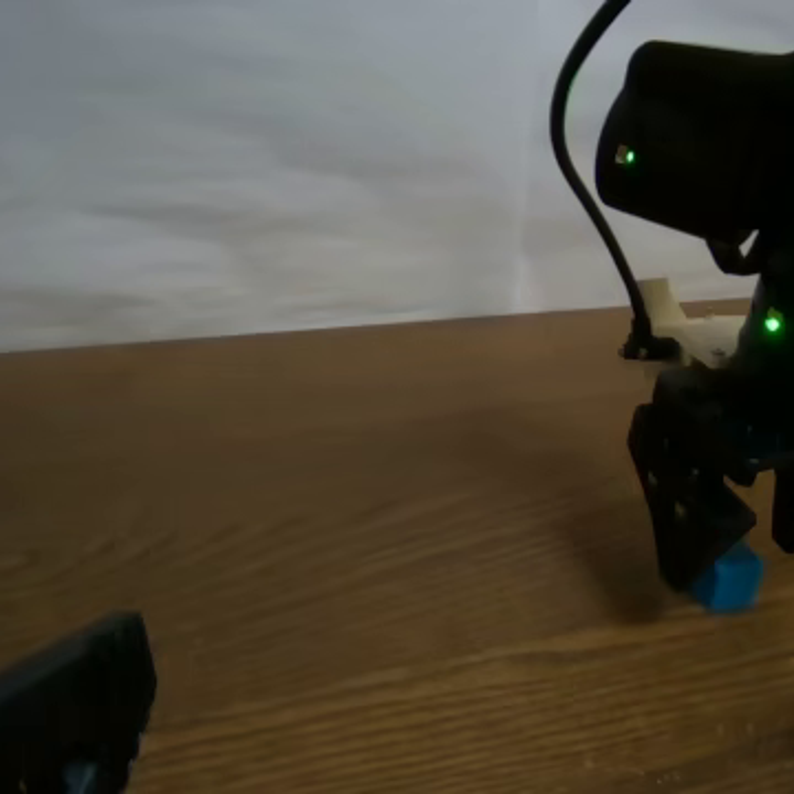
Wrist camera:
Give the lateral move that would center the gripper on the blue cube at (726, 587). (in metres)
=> Right: 0.106 m.
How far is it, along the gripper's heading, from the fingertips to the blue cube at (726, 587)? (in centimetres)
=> About 21.1 cm.
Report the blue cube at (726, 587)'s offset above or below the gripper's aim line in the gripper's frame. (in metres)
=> Down: 0.168 m.
